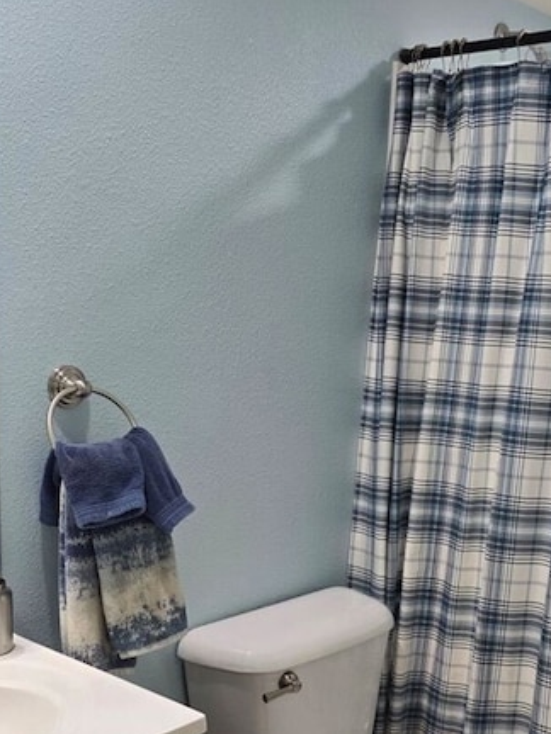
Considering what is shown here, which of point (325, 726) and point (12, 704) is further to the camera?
point (325, 726)

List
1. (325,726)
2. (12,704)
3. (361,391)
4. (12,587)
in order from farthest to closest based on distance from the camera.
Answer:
(361,391) > (325,726) > (12,587) > (12,704)

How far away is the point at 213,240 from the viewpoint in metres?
1.86

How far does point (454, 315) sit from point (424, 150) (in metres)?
0.36

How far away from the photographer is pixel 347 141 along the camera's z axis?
214cm

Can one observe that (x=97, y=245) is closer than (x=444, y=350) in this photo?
Yes

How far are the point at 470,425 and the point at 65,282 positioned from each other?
914 mm

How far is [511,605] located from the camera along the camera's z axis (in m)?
1.99

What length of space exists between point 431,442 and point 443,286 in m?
0.34

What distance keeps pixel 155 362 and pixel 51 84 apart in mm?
479

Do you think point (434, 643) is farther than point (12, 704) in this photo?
Yes

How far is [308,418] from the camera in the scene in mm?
2094

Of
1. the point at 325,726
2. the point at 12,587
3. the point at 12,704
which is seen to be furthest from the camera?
the point at 325,726

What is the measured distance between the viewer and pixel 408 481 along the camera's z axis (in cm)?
220

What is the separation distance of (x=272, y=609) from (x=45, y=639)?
0.51 m

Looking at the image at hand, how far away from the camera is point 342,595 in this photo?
6.78ft

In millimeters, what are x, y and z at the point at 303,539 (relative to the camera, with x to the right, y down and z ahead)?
(61, 375, 2099)

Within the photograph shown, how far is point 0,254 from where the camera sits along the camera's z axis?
1531 millimetres

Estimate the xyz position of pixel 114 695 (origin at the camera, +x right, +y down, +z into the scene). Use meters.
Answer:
(-0.22, 0.45, 1.30)

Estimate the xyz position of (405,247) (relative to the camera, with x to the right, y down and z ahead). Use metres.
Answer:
(0.28, -0.26, 2.19)

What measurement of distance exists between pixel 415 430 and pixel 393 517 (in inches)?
7.9

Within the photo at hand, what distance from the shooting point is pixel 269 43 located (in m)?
1.95

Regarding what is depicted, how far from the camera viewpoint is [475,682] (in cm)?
202
